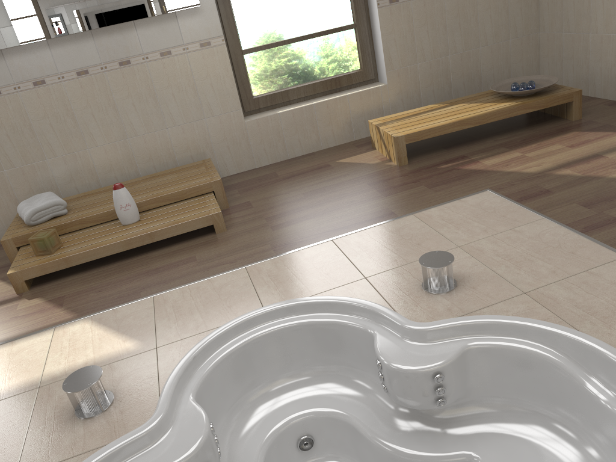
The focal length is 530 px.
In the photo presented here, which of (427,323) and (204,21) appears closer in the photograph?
(427,323)

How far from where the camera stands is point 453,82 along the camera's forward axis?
15.5 feet

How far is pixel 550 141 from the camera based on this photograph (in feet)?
12.1

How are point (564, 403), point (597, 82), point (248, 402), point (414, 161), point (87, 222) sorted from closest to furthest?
point (564, 403)
point (248, 402)
point (87, 222)
point (414, 161)
point (597, 82)

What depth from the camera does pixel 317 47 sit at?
4453 mm

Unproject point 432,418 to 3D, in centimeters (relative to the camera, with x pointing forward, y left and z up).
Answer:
(214, -50, -75)

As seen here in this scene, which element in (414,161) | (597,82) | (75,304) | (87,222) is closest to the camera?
(75,304)

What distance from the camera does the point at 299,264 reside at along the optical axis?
9.11 feet

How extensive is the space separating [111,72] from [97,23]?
0.35m

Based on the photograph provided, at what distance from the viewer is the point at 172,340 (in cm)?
237

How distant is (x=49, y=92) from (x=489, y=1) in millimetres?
3613

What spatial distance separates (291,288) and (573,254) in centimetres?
129

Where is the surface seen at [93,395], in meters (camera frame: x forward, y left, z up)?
(2.01, 0.81, -0.62)

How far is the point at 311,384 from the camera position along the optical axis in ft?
8.13

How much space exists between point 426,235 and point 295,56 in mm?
2315

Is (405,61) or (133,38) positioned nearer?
(133,38)

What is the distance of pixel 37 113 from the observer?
3.86m

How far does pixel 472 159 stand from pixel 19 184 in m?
3.31

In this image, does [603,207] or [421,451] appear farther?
[603,207]

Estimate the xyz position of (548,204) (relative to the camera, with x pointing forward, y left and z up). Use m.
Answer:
(2.84, -1.28, 0.14)

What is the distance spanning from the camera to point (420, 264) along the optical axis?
2.29m

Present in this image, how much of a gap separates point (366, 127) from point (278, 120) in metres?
0.78

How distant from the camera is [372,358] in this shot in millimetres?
2313
